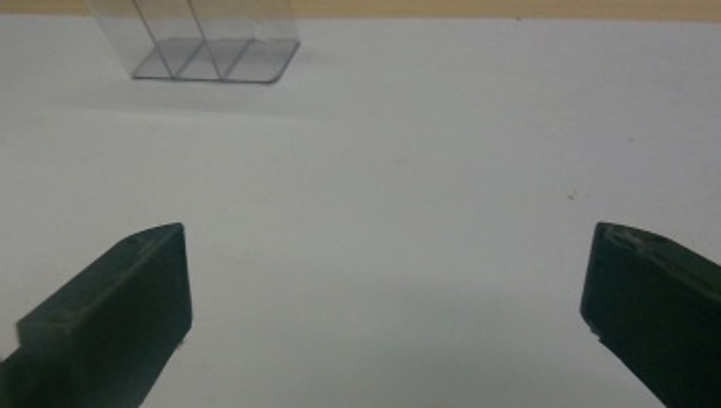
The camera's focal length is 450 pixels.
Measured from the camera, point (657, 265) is 3.0 inches away.
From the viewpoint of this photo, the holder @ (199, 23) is 11.7 inches away.
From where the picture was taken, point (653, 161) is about 9.3 inches away.
